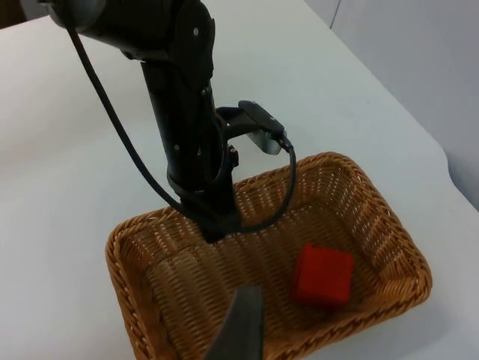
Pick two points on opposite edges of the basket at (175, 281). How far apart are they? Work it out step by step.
Physical size ~ 29.7 cm
Edges: (124, 319), (400, 224)
Size in the image = sqrt((400 - 124)**2 + (319 - 224)**2) = 292 px
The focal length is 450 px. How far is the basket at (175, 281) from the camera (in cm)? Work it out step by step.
Distance from the camera = focal length * physical size / size in the image = 450 * 29.7 / 292 = 45.8 cm
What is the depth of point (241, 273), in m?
0.50
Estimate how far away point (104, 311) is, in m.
0.48
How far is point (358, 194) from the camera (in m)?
0.52
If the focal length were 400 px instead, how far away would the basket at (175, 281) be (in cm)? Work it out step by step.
Distance from the camera = focal length * physical size / size in the image = 400 * 29.7 / 292 = 40.7 cm
